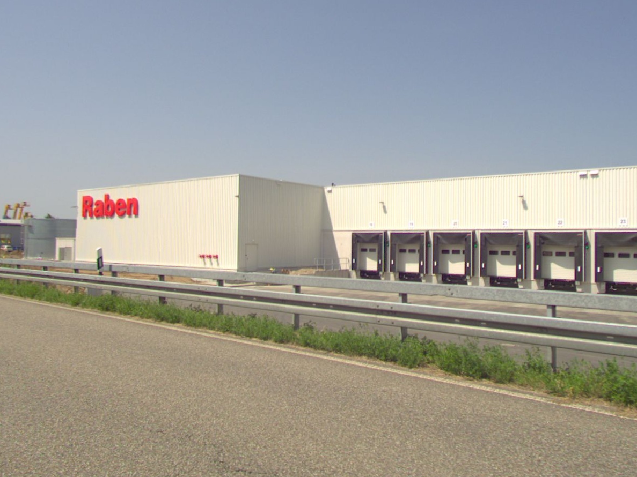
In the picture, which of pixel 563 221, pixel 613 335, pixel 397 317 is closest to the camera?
pixel 613 335

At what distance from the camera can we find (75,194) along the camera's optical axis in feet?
188

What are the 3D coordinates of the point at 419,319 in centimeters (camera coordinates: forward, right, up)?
(2301, 434, -340)

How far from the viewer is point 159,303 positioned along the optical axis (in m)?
11.7

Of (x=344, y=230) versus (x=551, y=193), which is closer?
(x=551, y=193)

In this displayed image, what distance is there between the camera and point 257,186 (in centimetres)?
4445

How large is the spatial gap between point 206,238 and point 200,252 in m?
1.33

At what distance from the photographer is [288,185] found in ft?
156

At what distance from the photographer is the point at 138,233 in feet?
167

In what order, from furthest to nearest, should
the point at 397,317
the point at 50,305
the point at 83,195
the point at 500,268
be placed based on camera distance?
the point at 83,195, the point at 500,268, the point at 397,317, the point at 50,305

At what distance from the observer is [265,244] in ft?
148

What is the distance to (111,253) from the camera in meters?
53.6

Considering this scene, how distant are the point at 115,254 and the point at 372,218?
1008 inches

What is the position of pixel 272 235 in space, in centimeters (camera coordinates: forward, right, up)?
(4578, -395, 28)

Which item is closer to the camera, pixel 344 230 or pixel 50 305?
pixel 50 305

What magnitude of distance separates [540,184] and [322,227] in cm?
2027

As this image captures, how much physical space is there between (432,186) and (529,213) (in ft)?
26.8

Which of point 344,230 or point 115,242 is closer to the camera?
point 344,230

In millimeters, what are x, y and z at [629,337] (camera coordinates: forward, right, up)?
(18584, 10871, -3355)

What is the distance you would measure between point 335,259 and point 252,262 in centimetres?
931

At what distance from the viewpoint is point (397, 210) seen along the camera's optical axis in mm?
46172

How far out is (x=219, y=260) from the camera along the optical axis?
1725 inches

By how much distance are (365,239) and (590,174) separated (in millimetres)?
18515
